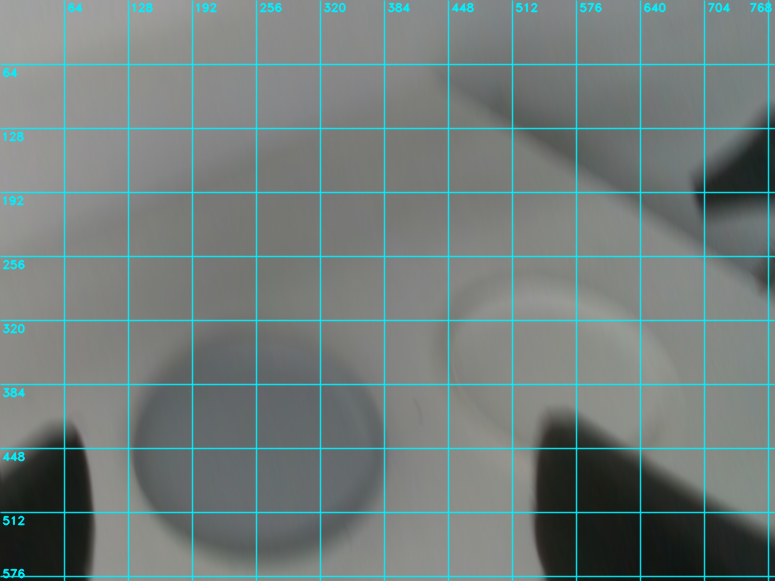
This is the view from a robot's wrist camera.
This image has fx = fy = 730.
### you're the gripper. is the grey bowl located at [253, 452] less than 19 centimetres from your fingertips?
No.

